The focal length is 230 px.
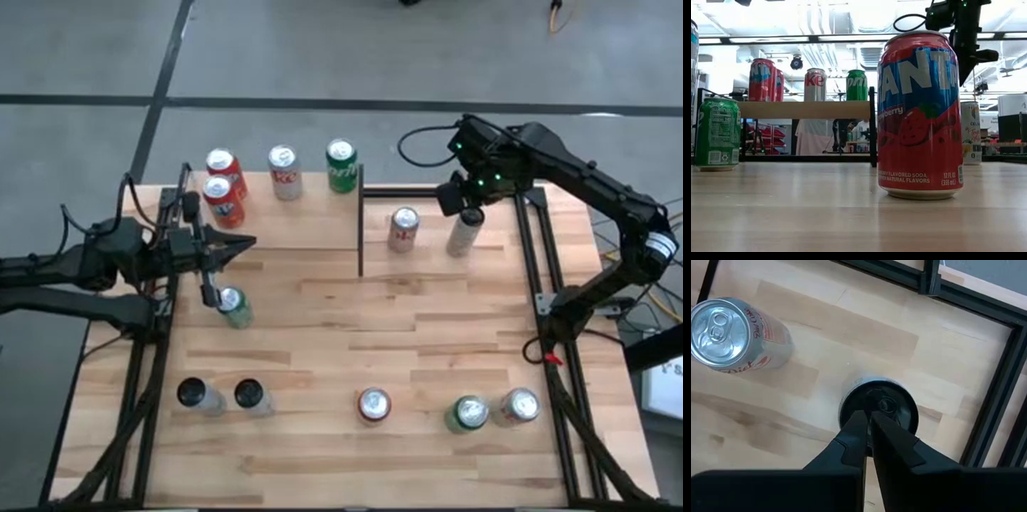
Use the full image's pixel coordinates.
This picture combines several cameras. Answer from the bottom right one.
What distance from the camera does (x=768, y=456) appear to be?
12.45 inches

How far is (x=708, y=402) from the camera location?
12.03 inches

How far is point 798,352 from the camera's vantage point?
0.303 metres

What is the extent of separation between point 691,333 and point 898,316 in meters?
0.231

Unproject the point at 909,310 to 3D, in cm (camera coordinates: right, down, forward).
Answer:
(6.7, -10.0, 30.3)

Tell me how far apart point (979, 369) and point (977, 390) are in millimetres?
29

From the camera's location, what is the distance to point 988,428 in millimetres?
305

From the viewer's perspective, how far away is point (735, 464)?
0.315m

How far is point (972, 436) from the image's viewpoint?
318 mm

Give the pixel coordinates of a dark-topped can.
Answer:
(878, 408)

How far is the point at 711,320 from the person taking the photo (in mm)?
180

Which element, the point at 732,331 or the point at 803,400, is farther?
the point at 803,400

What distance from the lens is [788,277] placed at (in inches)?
11.54

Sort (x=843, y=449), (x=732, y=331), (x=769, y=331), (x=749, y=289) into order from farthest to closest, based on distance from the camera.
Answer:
(x=749, y=289), (x=769, y=331), (x=732, y=331), (x=843, y=449)

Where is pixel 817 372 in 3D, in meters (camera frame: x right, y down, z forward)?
(-0.056, -0.018, 0.307)

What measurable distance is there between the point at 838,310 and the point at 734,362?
0.161 metres

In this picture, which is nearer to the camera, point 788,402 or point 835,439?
point 835,439

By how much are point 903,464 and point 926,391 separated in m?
0.265
